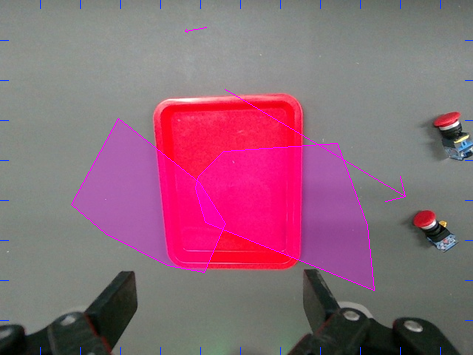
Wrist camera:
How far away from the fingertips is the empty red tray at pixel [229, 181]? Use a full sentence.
Measured from the fingertips, the empty red tray at pixel [229, 181] is 39.7 centimetres away.

